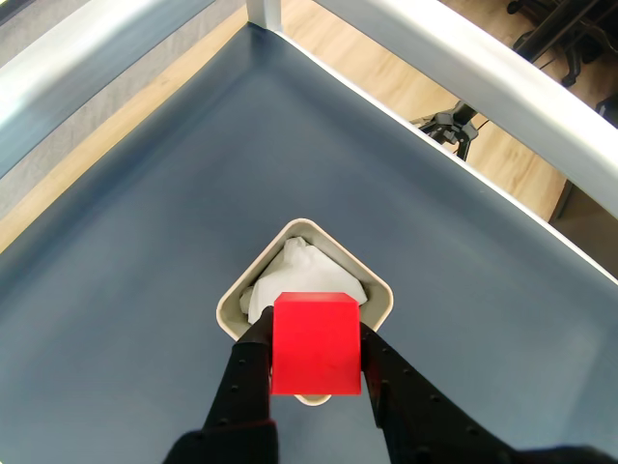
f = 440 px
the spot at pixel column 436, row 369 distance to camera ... 288 millimetres
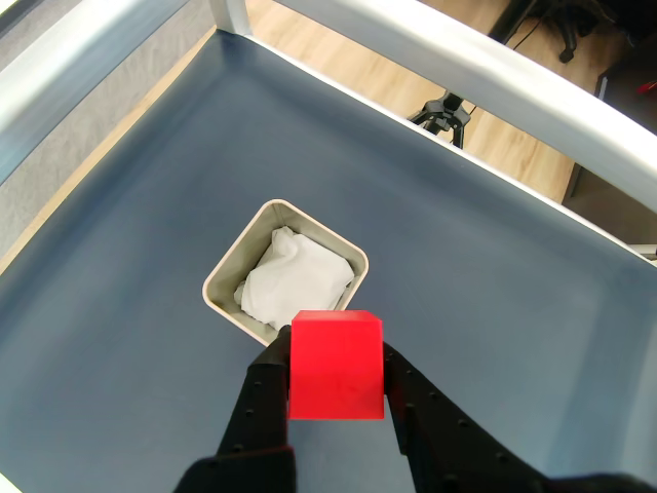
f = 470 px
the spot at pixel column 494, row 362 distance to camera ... 334 millimetres
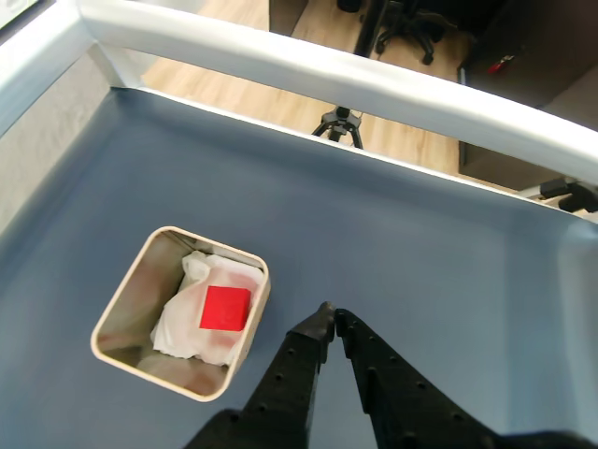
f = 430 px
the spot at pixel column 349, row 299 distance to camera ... 293 millimetres
